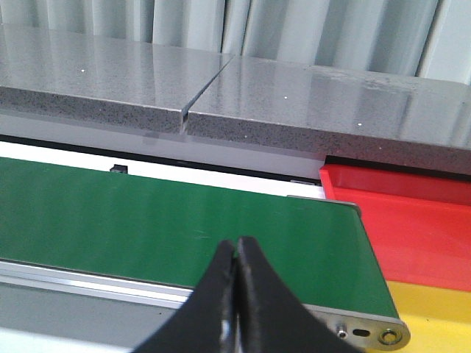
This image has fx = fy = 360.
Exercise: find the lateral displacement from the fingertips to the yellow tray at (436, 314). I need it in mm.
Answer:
187 mm to the right
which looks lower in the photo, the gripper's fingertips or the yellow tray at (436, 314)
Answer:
the yellow tray at (436, 314)
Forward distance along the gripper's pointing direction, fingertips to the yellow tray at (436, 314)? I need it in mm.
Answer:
177 mm
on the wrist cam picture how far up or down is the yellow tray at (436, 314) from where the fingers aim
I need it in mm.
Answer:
179 mm down
